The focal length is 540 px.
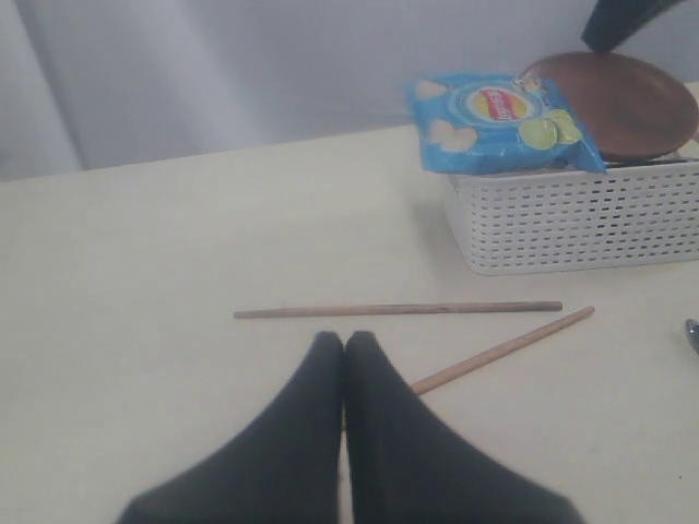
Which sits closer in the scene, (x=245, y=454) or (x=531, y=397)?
(x=245, y=454)

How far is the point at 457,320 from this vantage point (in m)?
0.393

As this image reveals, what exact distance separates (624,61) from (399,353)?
12.28 inches

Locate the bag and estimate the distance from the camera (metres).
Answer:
(497, 121), 0.390 metres

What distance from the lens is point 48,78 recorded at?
62.0cm

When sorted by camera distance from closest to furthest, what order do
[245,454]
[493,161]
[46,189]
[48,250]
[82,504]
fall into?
[245,454] < [82,504] < [493,161] < [48,250] < [46,189]

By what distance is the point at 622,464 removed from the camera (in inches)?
11.48

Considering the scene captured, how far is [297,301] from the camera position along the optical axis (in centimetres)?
42.2

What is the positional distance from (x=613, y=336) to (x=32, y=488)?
0.374 m

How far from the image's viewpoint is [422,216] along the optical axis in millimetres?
507

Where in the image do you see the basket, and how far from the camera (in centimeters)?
(568, 218), 39.8 centimeters

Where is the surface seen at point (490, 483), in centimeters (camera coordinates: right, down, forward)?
(1.6, 2.7, 6.1)

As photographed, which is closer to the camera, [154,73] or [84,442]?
[84,442]

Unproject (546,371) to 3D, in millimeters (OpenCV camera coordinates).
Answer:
(128, 86, 348)

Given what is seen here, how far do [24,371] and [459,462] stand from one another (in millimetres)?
410

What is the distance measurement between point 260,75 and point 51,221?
0.283m

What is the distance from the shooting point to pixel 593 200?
1.278ft

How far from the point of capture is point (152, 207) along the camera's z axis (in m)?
0.560

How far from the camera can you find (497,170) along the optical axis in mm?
377
